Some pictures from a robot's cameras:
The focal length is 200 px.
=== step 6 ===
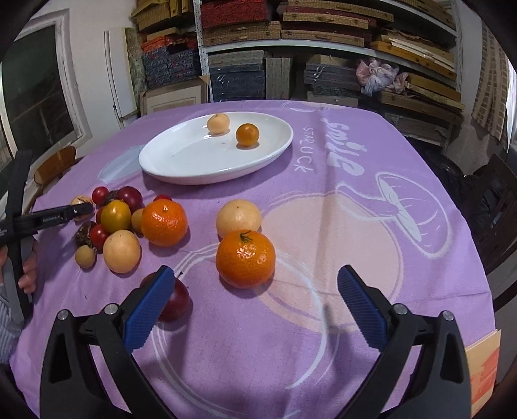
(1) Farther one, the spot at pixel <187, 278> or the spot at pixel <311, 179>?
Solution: The spot at pixel <311, 179>.
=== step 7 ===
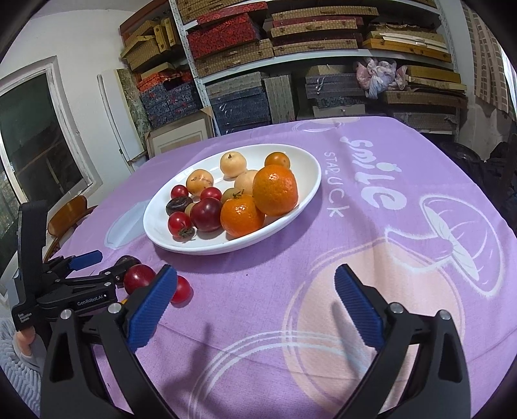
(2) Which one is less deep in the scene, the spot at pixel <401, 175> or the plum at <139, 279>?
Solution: The plum at <139, 279>.
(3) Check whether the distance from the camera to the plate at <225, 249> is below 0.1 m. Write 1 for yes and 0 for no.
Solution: 0
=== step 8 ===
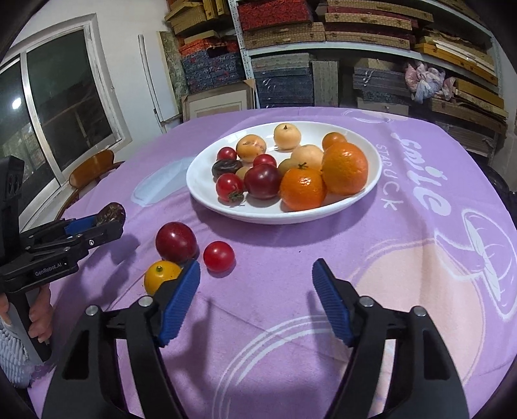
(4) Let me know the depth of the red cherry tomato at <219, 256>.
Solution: 0.158 m.
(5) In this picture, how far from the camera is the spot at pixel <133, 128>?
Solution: 1.159 m.
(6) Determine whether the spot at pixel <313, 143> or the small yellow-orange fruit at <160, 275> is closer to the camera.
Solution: The small yellow-orange fruit at <160, 275>.
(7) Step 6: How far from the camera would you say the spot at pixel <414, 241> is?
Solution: 0.169 m.
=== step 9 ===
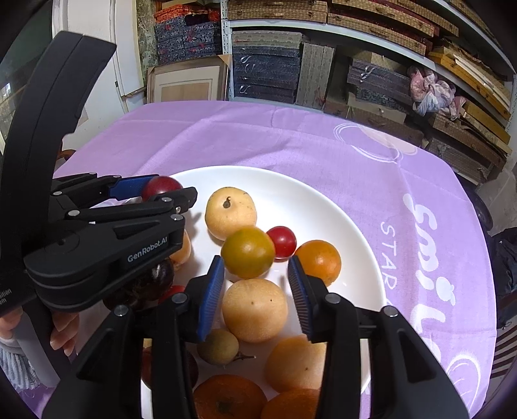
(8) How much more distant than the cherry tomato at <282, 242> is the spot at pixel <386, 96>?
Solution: 0.589 m.
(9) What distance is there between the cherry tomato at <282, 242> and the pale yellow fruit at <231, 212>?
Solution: 0.046 m.
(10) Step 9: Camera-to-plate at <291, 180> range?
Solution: 0.190 m.
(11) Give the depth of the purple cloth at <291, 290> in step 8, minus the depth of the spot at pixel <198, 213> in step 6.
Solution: -0.076 m.
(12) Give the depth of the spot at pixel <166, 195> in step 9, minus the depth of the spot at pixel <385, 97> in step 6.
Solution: -0.735 m.
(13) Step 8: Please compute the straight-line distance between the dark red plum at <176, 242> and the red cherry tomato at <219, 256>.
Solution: 0.044 m.
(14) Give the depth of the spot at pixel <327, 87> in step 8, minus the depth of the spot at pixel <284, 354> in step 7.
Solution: 0.921 m.
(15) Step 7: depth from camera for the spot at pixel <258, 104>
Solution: 1.200 m.
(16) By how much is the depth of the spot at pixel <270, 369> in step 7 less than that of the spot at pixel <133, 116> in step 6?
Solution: 1.210 m.
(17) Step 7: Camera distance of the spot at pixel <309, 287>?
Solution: 0.156 m.
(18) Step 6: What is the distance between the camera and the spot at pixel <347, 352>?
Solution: 0.106 m.
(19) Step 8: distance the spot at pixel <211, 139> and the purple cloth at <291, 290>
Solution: 0.411 m.
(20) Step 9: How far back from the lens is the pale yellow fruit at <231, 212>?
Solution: 0.157 m.
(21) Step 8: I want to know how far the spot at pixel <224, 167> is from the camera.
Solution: 0.252 m.
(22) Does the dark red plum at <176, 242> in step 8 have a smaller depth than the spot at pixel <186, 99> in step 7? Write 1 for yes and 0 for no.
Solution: 1
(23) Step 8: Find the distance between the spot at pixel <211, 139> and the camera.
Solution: 0.453 m.
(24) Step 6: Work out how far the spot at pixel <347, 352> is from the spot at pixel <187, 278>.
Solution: 0.147 m.
